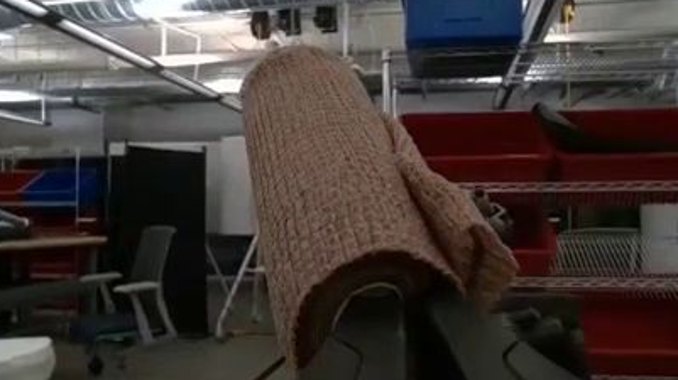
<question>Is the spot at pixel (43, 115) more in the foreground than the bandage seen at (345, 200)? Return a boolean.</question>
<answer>False</answer>
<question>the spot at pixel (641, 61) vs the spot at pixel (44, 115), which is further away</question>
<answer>The spot at pixel (44, 115)</answer>
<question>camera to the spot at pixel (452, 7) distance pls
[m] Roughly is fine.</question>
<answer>1.9 m</answer>
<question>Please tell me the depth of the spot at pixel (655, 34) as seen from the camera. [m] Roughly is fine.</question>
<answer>4.0 m</answer>
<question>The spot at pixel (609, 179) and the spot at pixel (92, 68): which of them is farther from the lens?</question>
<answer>The spot at pixel (92, 68)</answer>
